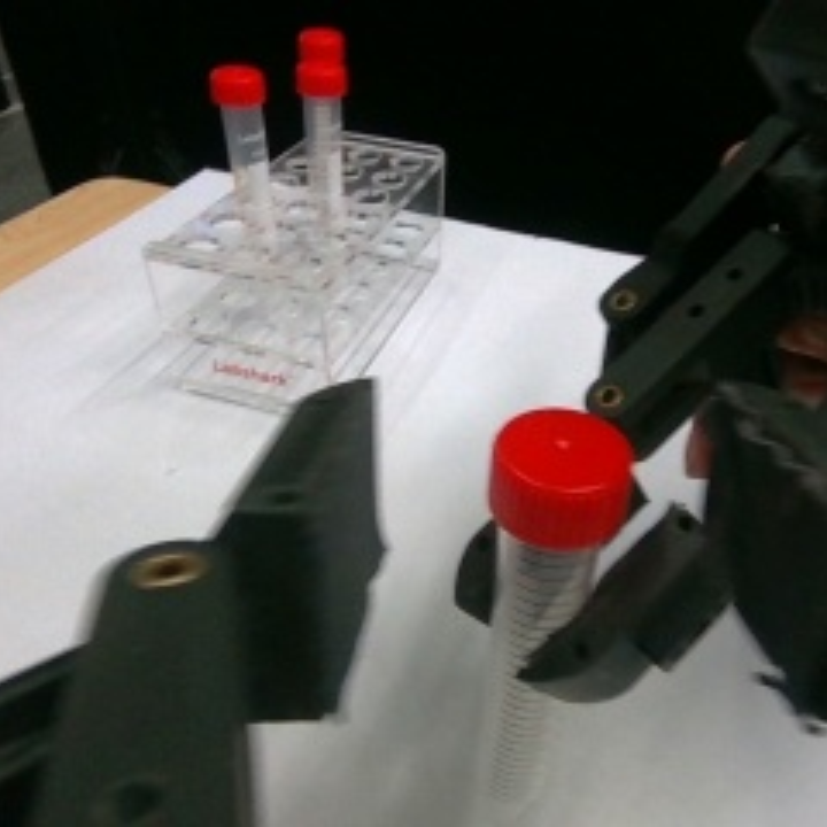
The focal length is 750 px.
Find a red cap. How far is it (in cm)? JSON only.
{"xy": [563, 456], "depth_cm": 11.0}
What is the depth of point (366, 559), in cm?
9.9
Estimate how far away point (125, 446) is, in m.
0.32
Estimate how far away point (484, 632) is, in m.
0.26
